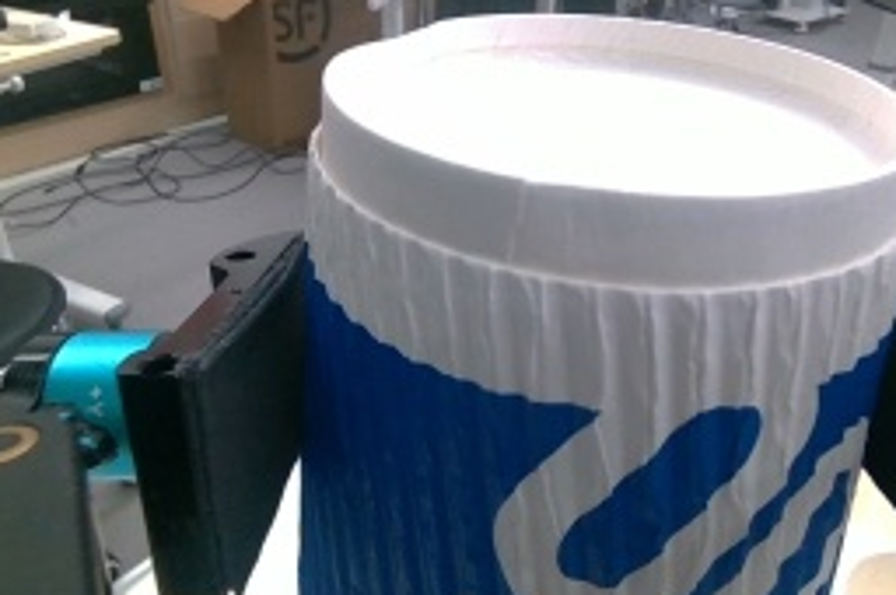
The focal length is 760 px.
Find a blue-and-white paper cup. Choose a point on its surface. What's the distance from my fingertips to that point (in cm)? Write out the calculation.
Where the fingertips would meet: at (571, 315), depth ≈ 11.2 cm
Blue-and-white paper cup: at (610, 211), depth ≈ 5.9 cm
Forward = object depth - fingertip depth = 5.9 - 11.2 = -5.3 cm
Right of the fingertips ≈ -0.2 cm
Down from the fingertips ≈ -1.1 cm
Straight-line distance = √(forward² + right² + down²) = √((-5.3)² + (-0.2)² + (-1.1)²) = 5.4 cm
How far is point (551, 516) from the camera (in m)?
0.068
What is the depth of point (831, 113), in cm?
8.6
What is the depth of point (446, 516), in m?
0.071
